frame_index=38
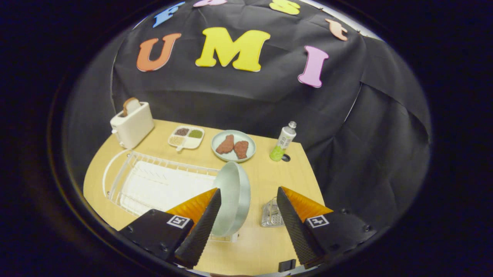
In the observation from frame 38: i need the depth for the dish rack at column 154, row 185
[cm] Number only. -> 29.7
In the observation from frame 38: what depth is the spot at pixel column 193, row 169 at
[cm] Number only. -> 40.8
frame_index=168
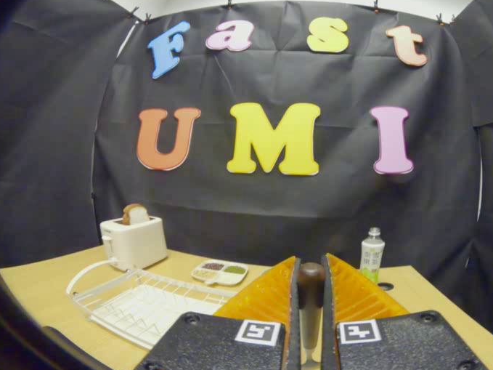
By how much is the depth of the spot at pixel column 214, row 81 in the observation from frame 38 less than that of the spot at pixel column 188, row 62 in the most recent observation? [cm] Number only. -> 37.1
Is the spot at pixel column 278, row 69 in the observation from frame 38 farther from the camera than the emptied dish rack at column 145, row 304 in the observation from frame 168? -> yes
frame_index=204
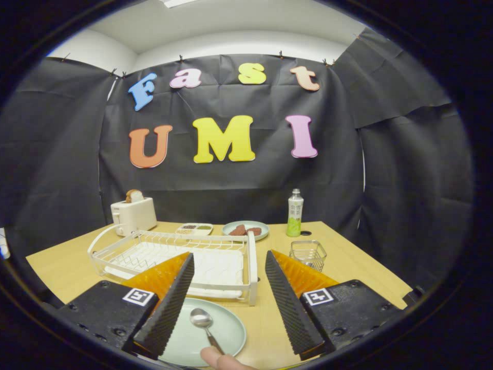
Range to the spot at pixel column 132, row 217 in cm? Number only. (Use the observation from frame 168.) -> 66.5
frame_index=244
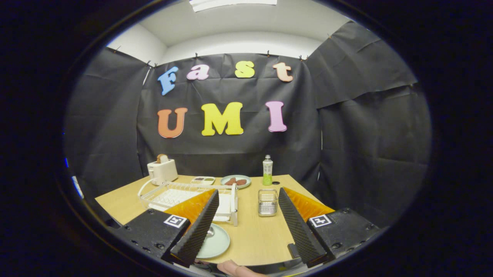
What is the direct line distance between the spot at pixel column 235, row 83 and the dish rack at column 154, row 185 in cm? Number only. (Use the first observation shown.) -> 63.0
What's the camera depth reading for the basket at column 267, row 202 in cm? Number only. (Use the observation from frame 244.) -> 39.7
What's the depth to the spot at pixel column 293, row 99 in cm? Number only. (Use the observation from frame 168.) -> 82.4
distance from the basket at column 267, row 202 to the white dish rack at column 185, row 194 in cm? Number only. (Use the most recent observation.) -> 41.8
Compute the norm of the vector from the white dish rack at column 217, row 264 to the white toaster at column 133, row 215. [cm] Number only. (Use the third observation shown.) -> 43.9
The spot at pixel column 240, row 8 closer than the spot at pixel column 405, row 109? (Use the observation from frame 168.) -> no
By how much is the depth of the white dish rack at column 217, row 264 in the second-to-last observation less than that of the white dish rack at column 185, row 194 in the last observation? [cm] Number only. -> 11.8
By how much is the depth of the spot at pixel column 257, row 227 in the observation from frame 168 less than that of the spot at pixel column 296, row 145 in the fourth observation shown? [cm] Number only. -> 15.4
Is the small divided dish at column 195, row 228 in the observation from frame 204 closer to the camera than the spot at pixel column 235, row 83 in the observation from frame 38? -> no
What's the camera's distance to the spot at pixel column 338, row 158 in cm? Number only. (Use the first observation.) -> 72.8
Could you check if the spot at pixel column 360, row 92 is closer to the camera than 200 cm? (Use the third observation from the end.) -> yes
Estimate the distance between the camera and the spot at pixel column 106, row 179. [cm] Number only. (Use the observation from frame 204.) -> 83.0
